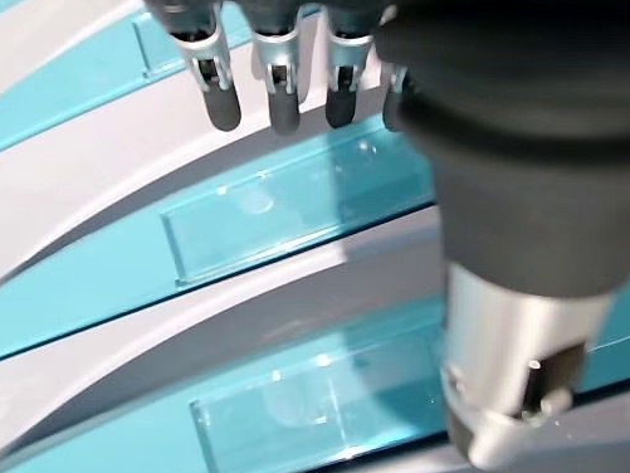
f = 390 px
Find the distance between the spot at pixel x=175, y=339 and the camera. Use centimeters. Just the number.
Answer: 18.3
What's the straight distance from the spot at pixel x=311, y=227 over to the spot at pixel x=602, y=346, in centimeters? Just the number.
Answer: 12.3
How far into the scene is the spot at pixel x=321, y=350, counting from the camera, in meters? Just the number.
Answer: 0.152
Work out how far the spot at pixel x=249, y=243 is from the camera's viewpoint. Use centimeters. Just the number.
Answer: 18.5
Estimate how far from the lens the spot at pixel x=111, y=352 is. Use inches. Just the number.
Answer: 7.4
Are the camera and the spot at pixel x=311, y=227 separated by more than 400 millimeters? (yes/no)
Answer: No.
